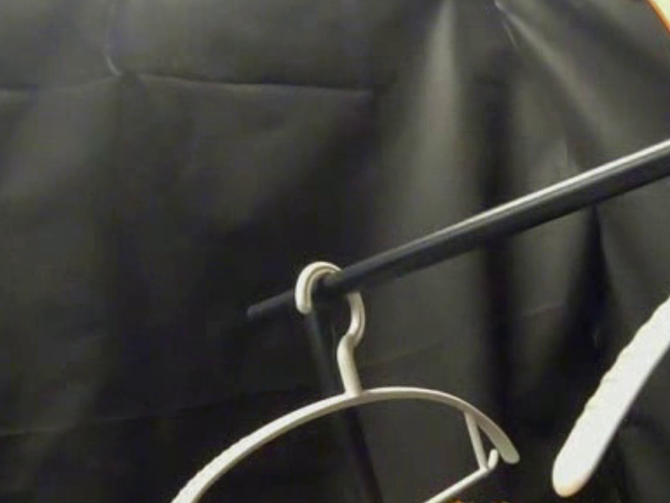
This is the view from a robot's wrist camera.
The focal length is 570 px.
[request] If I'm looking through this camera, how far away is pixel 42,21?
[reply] around 54.0 centimetres
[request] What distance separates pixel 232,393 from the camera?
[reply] around 51.9 centimetres
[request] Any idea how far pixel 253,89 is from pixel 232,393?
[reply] around 38.1 centimetres
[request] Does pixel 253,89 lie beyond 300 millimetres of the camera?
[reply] yes
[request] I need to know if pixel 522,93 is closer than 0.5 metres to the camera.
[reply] no
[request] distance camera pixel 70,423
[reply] around 45.0 centimetres
